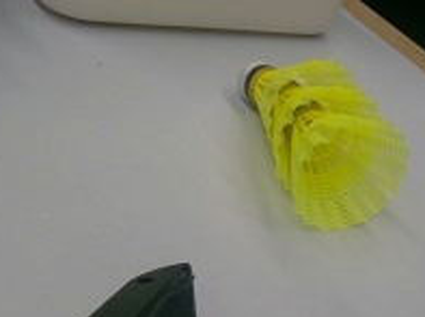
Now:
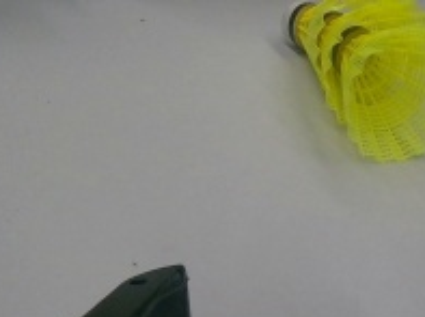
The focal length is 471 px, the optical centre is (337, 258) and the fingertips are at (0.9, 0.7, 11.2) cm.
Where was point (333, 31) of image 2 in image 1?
[287, 104]
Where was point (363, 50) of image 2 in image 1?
[313, 134]
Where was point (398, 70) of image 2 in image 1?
[343, 142]
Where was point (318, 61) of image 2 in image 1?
[270, 130]
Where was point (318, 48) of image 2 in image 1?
[271, 119]
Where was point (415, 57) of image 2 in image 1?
[359, 135]
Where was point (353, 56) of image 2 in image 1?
[304, 135]
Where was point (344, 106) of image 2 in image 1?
[292, 176]
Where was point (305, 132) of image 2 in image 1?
[254, 196]
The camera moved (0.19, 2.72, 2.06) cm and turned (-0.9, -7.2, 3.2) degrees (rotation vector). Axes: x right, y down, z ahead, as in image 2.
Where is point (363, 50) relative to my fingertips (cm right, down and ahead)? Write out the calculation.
Same point in image 1: (313, 134)
Lens distortion: small
With the camera's turn undone = (313, 134) rotated by (0.9, 7.2, -3.2) degrees = (365, 126)
Disparity in y = 126 - 50 = 76 px
Pixels from centre = 126 - 258 = -132 px
Depth = (focal length * move down - pixels from centre * move ahead) / disparity = (471 * 2.72 - (-132) * 2.06) / 76 = (1281.12 - (-271.92)) / 76 = 1553.04 / 76 = 20.4 cm
Right of the camera = (x - centre x) * depth / focal length = (363 - 337) * 20.4 / 471 = 1.1 cm
Down from the camera = (y - centre y) * depth / focal length = (50 - 258) * 20.4 / 471 = -9.0 cm
Offset = (right, down, depth) - fingertips = (1.1, -9.0, 20.4) - (0.9, 0.7, 11.2) = (0.2, -9.7, 9.2) cm
Between the fingers? no
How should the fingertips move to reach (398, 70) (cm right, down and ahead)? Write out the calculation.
Same point in image 1: (343, 142)
Lens distortion: small
With the camera's turn undone = (343, 142) rotated by (0.9, 7.2, -3.2) degrees = (396, 131)
Disparity in y = 131 - 70 = 61 px
Pixels from centre = 131 - 258 = -127 px
Depth = (focal length * move down - pixels from centre * move ahead) / disparity = (471 * 2.72 - (-127) * 2.06) / 61 = (1281.12 - (-261.62)) / 61 = 1542.74 / 61 = 25.3 cm
Right of the camera = (x - centre x) * depth / focal length = (398 - 337) * 25.3 / 471 = 3.3 cm
Down from the camera = (y - centre y) * depth / focal length = (70 - 258) * 25.3 / 471 = -10.1 cm
Offset = (right, down, depth) - fingertips = (3.3, -10.1, 25.3) - (0.9, 0.7, 11.2) = (2.4, -10.8, 14.1) cm
Between the fingers? no
